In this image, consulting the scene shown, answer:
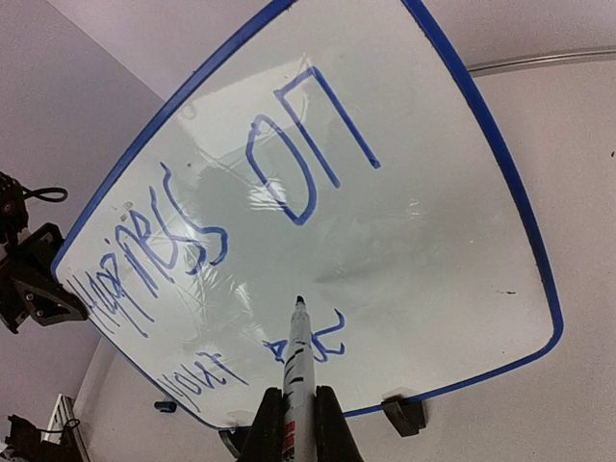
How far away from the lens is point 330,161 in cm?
12.7

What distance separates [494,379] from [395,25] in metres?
0.210

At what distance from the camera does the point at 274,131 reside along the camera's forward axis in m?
0.126

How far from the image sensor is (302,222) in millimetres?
144

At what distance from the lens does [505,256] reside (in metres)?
0.127

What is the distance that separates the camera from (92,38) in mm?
600

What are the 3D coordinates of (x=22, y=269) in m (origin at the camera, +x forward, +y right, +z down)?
(0.211, -0.235, 0.032)

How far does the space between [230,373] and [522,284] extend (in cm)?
19.0

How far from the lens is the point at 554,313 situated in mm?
134

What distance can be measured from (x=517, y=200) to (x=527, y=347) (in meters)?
0.092

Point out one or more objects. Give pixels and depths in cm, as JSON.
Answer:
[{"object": "slim marker", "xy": [296, 365], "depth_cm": 10.0}]

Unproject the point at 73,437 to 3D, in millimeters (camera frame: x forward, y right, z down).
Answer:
(465, -455, 413)

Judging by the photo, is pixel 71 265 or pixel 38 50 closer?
pixel 71 265

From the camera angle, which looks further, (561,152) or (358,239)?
(561,152)

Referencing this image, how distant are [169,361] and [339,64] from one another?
0.751ft

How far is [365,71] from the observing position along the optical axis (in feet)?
0.346

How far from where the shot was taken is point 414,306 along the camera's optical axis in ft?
0.495
